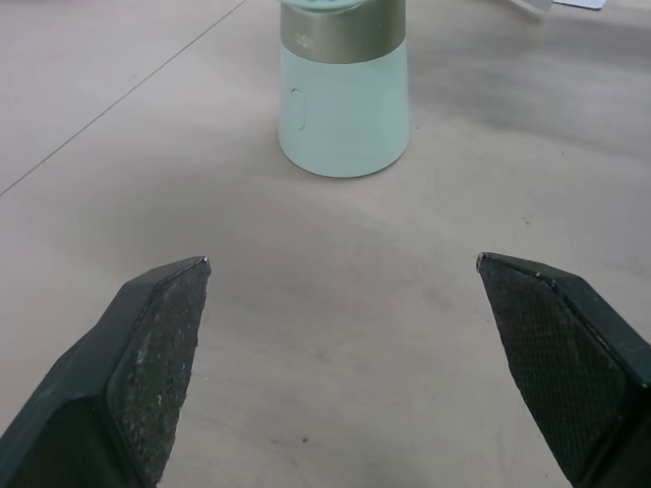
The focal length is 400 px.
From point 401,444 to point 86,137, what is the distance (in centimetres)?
26.3

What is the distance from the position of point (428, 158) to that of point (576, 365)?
0.190 metres

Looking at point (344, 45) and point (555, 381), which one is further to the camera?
point (344, 45)

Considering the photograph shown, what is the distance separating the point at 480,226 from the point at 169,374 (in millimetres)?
177

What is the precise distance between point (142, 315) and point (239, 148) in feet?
0.650

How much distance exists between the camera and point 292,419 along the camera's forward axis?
0.149m

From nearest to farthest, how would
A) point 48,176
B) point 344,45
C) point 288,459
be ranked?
point 288,459, point 344,45, point 48,176

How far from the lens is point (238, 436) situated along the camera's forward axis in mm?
143

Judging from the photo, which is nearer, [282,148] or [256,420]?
[256,420]

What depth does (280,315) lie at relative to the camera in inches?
6.96

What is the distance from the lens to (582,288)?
2.84 inches

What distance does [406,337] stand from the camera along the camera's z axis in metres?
0.169

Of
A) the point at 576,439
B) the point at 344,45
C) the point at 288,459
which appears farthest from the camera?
the point at 344,45

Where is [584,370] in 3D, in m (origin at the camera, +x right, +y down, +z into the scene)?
(0.043, 0.021, 0.065)

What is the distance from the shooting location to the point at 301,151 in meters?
0.229

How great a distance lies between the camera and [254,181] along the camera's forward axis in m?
0.231

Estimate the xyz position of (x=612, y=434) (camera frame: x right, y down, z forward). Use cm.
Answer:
(4.4, 3.0, 6.1)

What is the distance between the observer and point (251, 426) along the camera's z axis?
146mm

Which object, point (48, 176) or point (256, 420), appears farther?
point (48, 176)

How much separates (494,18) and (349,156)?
240mm

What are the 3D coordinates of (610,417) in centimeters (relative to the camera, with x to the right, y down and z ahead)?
(4.4, 2.7, 6.1)

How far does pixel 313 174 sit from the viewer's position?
0.235m

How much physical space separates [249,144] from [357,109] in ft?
0.261
